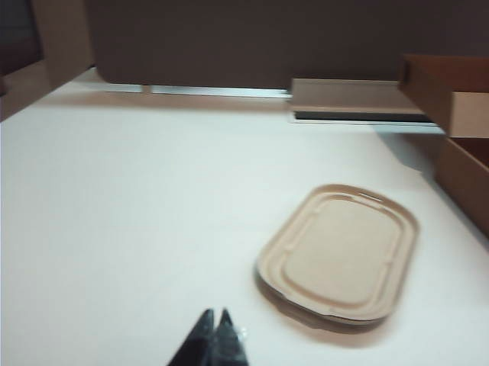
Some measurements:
hmm, the lid at (337, 259)... left of my hand or right?
(A) left (B) right
=> B
How far away along the pointing direction is the lid at (337, 259) from the gripper fingertips?
(A) 5.0 centimetres (B) 12.1 centimetres (C) 7.8 centimetres (D) 18.9 centimetres
=> D
